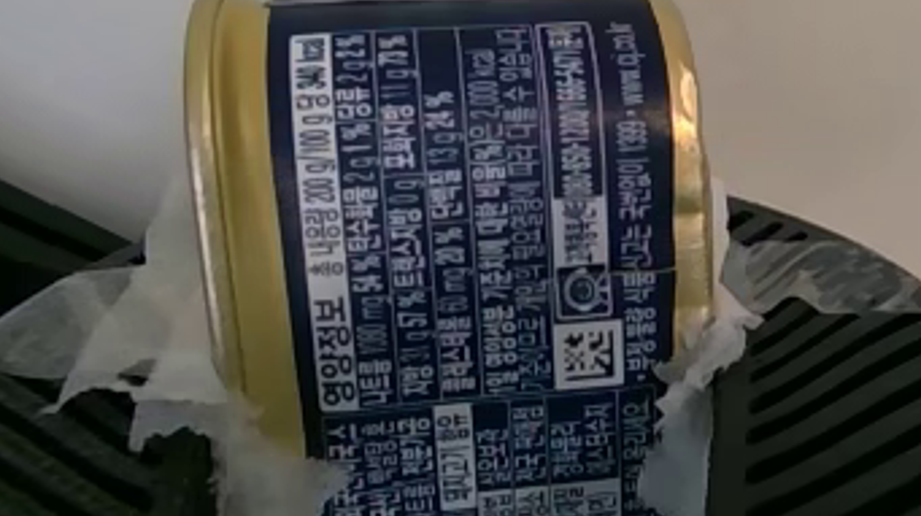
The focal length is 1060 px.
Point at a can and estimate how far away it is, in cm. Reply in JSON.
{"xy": [455, 190], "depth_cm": 9.7}
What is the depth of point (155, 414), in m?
0.09
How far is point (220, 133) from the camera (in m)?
0.09
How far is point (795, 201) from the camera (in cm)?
31.2
